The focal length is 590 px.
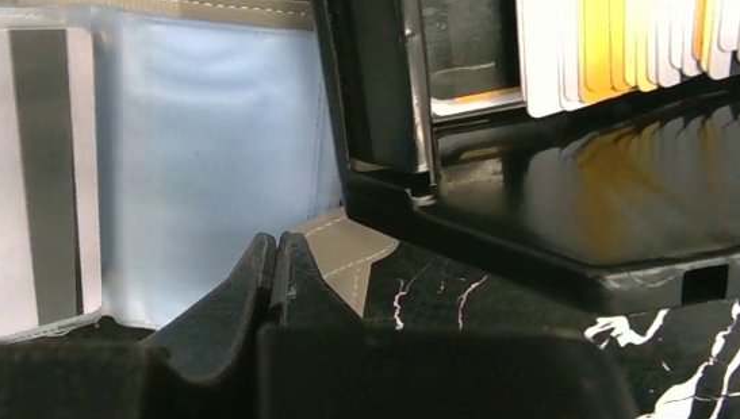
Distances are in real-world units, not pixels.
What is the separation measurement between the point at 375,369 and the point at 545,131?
132mm

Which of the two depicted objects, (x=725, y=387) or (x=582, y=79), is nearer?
(x=582, y=79)

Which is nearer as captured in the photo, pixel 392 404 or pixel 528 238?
pixel 392 404

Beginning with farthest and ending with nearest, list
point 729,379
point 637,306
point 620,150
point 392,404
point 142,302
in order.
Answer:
point 729,379 > point 142,302 > point 620,150 > point 637,306 > point 392,404

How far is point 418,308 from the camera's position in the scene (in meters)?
0.195

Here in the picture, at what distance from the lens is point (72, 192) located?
0.154 meters

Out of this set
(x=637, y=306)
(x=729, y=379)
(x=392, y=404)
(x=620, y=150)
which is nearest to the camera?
(x=392, y=404)

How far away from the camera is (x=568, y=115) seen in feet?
0.502

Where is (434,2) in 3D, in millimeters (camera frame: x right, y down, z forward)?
(16, -54, 151)

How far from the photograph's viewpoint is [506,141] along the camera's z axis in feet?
0.512

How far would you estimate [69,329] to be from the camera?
0.172m

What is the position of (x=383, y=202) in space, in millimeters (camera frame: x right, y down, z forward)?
(3, -2, 130)

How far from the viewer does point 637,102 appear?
150mm

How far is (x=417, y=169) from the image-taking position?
0.410 ft

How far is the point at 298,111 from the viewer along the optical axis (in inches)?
6.15

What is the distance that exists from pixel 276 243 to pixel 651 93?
9.8cm

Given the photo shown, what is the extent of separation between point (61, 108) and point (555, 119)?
5.04 inches

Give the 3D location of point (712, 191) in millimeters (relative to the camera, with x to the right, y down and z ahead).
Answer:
(63, -4, 115)

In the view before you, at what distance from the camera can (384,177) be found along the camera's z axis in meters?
0.130

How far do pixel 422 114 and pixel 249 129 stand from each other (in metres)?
0.056

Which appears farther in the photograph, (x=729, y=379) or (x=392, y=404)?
(x=729, y=379)

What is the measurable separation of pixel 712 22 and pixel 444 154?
0.223 feet
